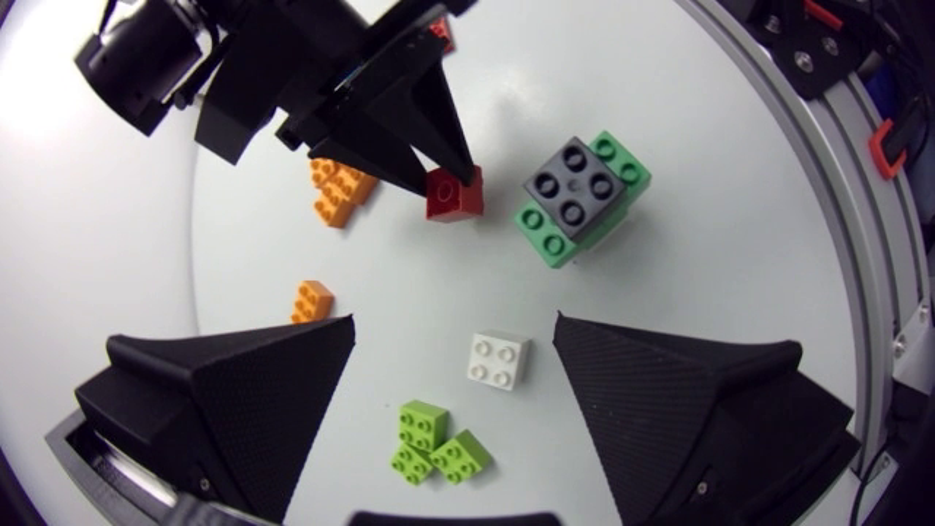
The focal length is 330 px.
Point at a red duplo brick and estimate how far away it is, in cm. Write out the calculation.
Location: (453, 202)
Opposite edges: (427, 193), (481, 193)
Apparent size = 481 - 427 = 54 px
Physical size ~ 3.4 cm
Distance from the camera = focal length * physical size / apparent size = 330 * 3.4 / 54 = 20.8 cm
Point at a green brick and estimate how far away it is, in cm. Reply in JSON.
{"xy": [462, 459], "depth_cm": 19.3}
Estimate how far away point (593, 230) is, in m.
0.133
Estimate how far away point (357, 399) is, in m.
0.270
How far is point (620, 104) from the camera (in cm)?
18.5
